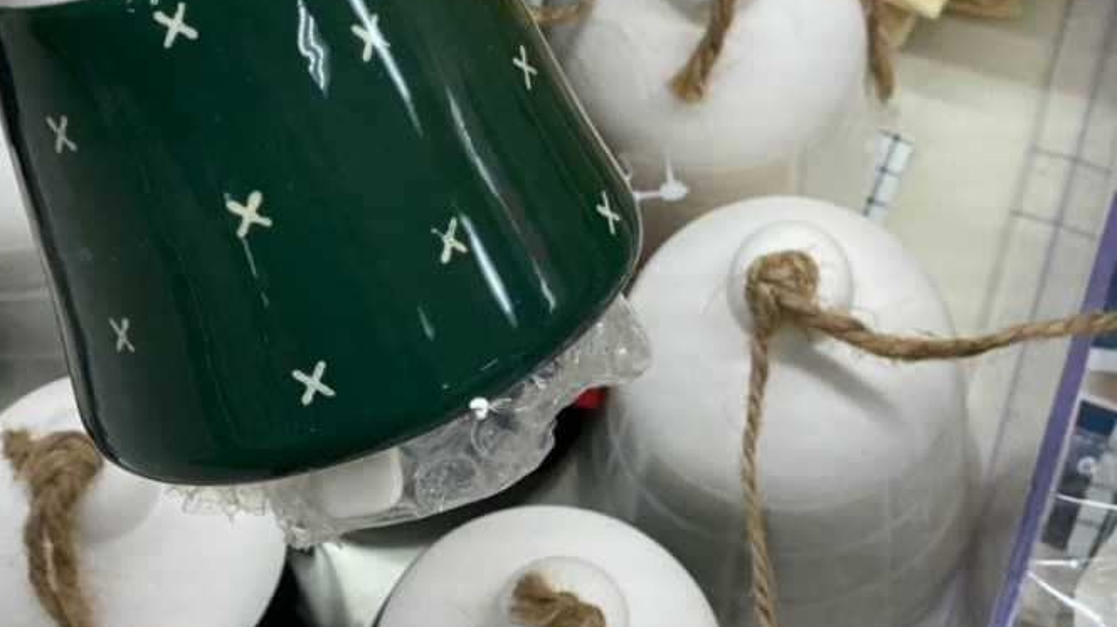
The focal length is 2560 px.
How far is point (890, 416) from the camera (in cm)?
39.5
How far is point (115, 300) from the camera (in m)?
0.32
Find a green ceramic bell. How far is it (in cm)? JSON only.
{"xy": [276, 113], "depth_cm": 30.4}
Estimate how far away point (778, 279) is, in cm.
38.1
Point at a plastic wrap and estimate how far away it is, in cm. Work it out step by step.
Position in the image: (446, 446)
Edges: (204, 508), (648, 353)
Size in the image = √((648 − 204)² + (508 − 353)²) = 470 px
True size ≈ 6.1 cm
Depth = focal length × true size ÷ size in the image = 2560 × 6.1 ÷ 470 = 33.2 cm
